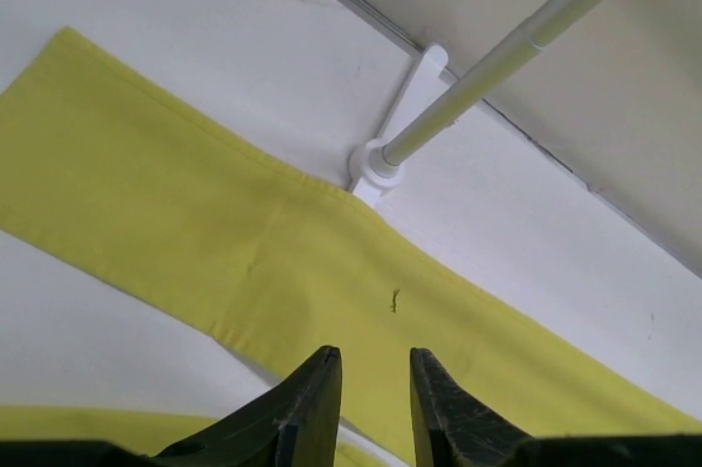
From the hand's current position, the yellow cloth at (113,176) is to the left.
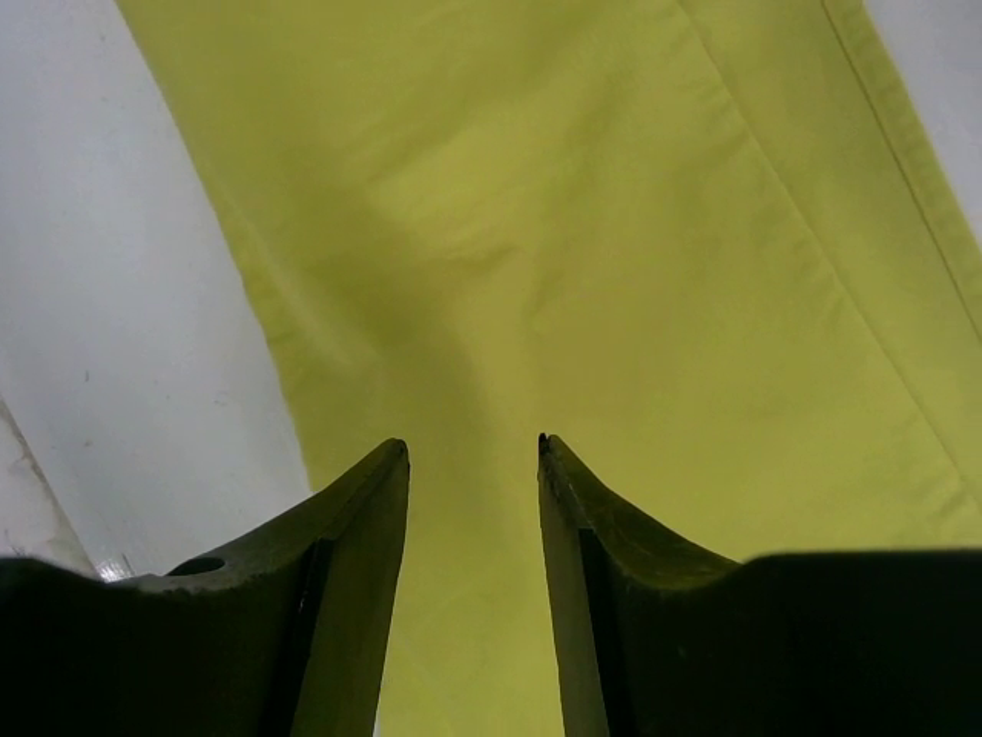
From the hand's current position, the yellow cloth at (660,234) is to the right.
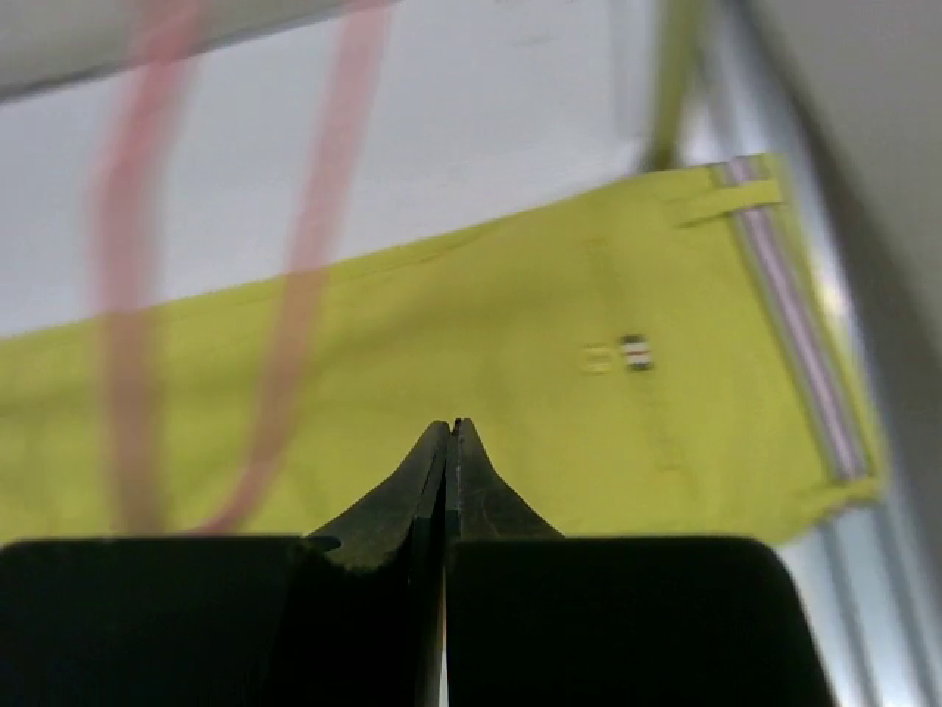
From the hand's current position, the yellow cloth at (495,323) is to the right.
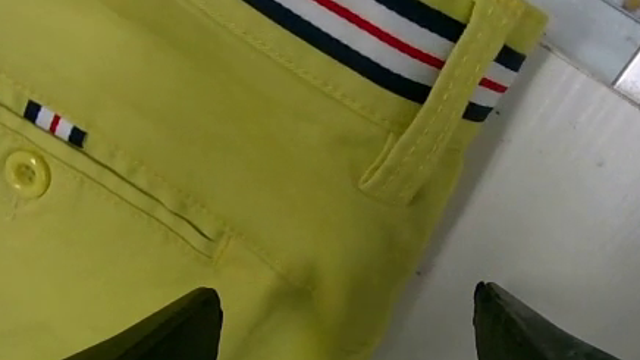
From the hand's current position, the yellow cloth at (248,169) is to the left.
